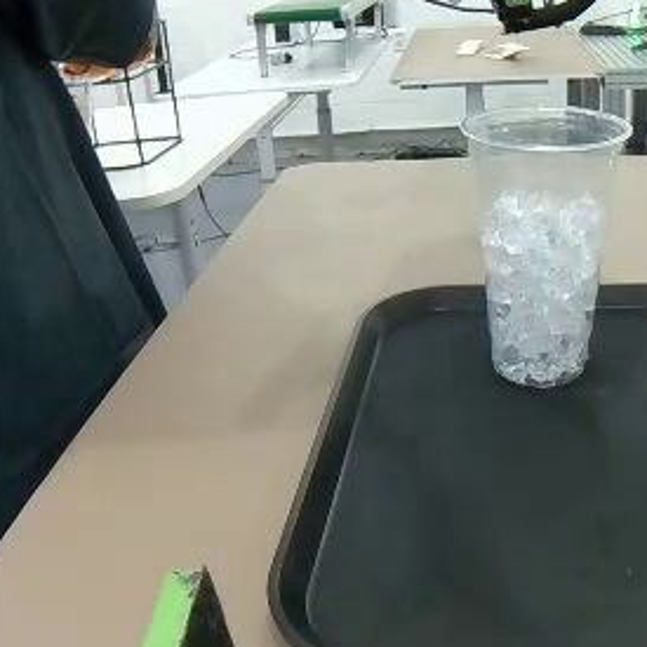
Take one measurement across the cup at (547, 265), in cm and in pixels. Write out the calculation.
Real size ≈ 15.9 cm
Edge pixels: (547, 109), (547, 387)
Apparent size = 387 − 109 = 278 px
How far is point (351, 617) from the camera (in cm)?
33.6
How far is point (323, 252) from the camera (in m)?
0.701
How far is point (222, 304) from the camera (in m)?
0.625
